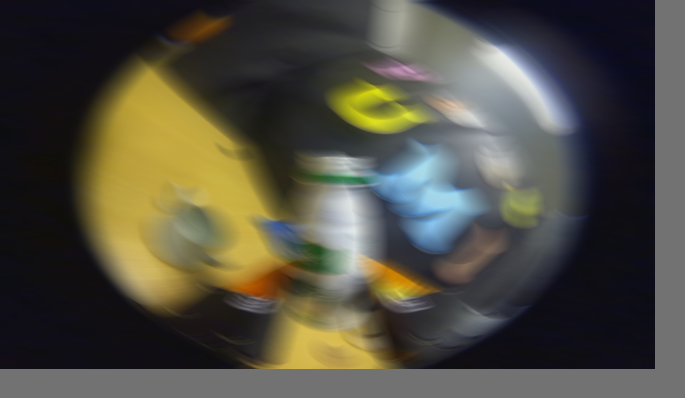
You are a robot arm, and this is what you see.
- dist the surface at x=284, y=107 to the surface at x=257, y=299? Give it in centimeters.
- 73.3 cm
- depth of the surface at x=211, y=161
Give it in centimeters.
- 38.3 cm
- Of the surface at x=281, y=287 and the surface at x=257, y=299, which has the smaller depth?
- the surface at x=257, y=299
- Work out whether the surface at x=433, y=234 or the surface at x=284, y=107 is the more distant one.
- the surface at x=284, y=107
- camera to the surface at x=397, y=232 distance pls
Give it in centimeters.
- 46.3 cm
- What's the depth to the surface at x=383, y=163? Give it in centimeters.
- 52.1 cm
